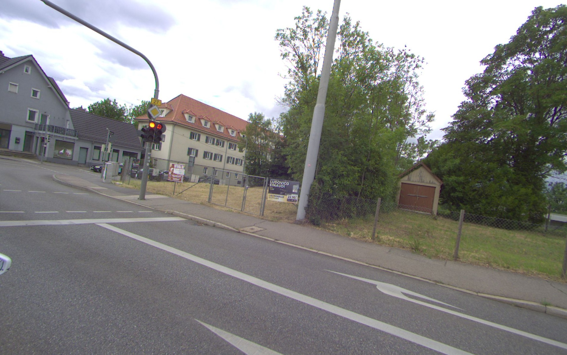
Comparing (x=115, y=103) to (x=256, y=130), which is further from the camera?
(x=115, y=103)

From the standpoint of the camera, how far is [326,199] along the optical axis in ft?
36.2

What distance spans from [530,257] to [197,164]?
51877 mm

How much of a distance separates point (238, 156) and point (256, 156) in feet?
65.4

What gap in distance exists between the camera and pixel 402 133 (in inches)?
748

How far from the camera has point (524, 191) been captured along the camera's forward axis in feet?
63.6

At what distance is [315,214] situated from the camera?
1057 centimetres

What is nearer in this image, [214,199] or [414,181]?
[214,199]

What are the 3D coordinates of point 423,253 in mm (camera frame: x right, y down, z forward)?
(3961, 1851, 8314)

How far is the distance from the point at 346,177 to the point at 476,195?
14.4 metres

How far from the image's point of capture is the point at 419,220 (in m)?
16.7

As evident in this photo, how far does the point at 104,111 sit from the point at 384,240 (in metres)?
55.1

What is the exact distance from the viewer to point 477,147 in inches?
831

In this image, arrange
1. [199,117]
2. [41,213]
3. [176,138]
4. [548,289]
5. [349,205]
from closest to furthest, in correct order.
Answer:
[548,289] → [41,213] → [349,205] → [176,138] → [199,117]

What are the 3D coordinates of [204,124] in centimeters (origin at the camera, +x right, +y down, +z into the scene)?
(-1540, -1110, 5578)

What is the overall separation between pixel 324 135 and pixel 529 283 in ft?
28.1

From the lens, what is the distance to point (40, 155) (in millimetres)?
36462

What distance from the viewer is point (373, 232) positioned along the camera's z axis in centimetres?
920

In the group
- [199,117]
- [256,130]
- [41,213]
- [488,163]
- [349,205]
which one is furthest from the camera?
[199,117]

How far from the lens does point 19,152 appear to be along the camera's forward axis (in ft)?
118

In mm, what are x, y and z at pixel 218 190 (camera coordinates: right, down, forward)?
(-4698, 339, 20703)

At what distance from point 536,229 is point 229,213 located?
23.0 metres

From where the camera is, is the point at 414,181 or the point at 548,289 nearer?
the point at 548,289
